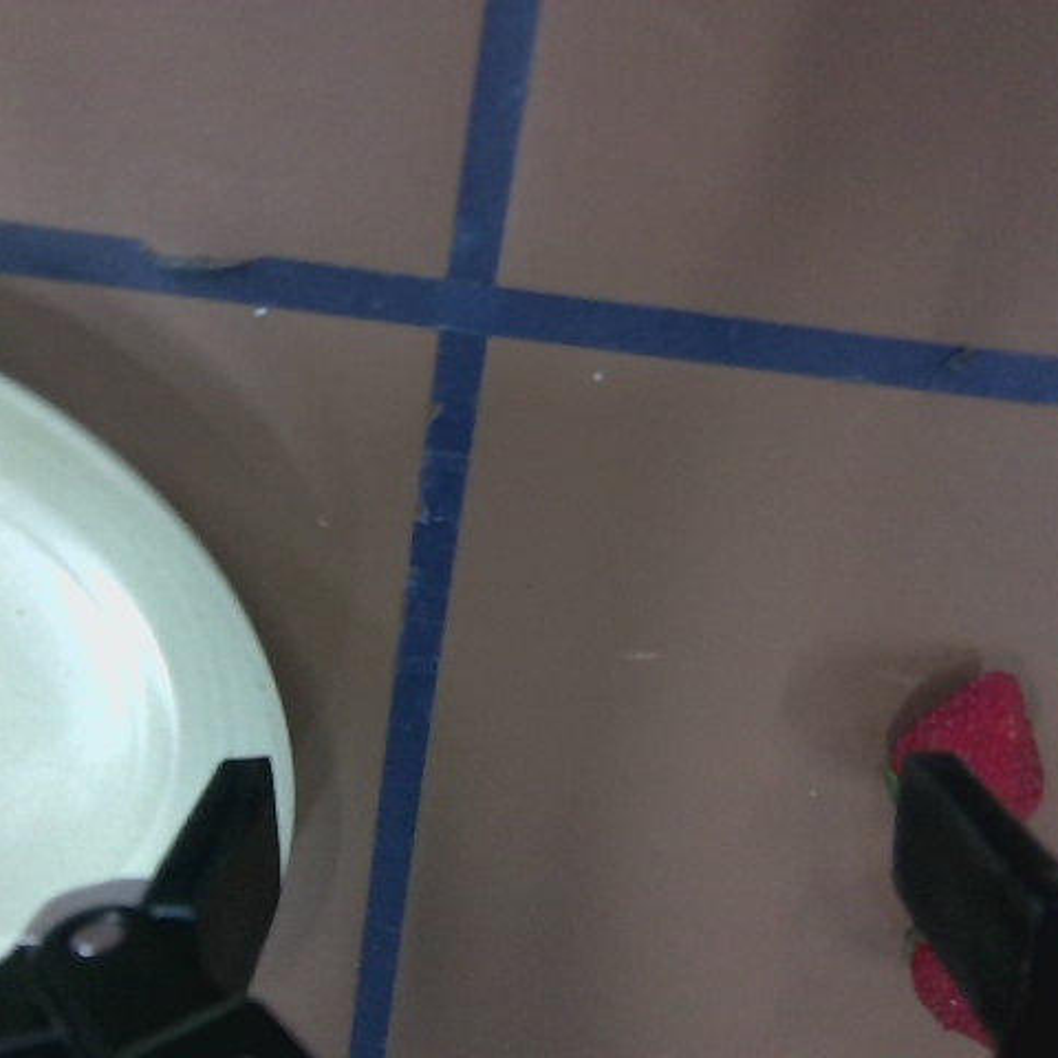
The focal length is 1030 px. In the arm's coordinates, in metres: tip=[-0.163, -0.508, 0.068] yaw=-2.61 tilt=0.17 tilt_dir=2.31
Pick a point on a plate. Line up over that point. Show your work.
Plate: at (29, 671)
Going straight down, the gripper lands at: (556, 585)
Gap right in the picture ≈ -0.113 m
Gap up in the picture ≈ -0.013 m
Picture right, in the arm's axes = (cos(yaw), sin(yaw)) = (cos(-2.61), sin(-2.61)) = (-0.862, -0.507)
Picture up, in the arm's axes = (-sin(yaw), cos(yaw)) = (0.507, -0.862)
Move = gap right · picture right + gap up · picture up = -0.113 · (-0.862, -0.507) + (-0.013) · (0.507, -0.862) = (0.091, 0.068) m
Target = tip + move = (-0.163, -0.508) + (0.091, 0.068) = (-0.072, -0.440) m
Distance to move = √(0.091² + 0.068²) = 0.114 m
Already lined up (within 0.02 m)? 0.114 ≥ 0.02, so no
